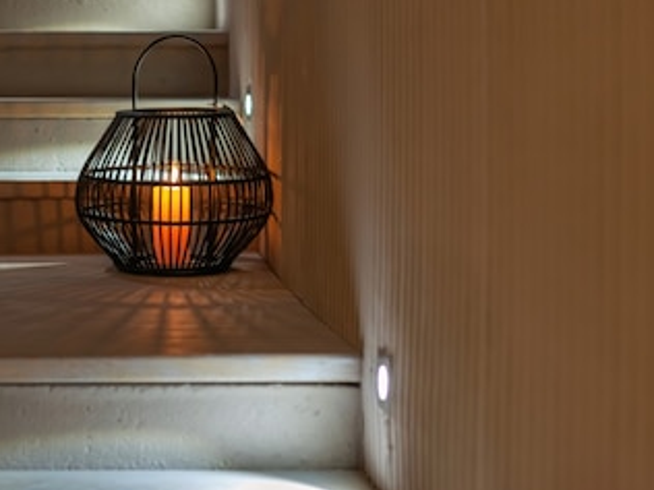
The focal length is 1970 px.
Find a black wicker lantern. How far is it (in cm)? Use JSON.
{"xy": [174, 187], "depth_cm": 318.0}
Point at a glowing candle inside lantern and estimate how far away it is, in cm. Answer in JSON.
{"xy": [170, 222], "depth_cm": 320.7}
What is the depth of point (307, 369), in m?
2.712
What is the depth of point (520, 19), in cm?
216.2
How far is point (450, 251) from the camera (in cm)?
234.7
